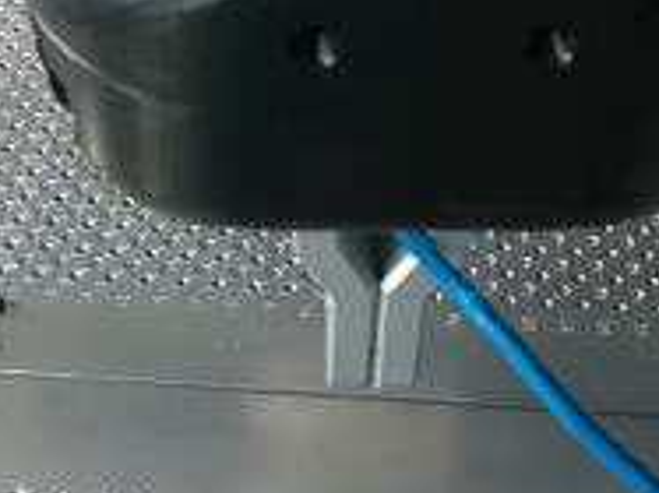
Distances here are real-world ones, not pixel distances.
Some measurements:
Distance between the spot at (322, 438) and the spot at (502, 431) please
around 8.9 cm
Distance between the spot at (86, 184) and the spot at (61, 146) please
around 3.9 cm
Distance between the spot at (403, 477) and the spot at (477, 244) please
around 16.3 cm
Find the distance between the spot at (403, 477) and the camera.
around 50.6 cm
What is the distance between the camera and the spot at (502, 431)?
around 52.7 cm
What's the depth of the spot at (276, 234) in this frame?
around 61.3 cm
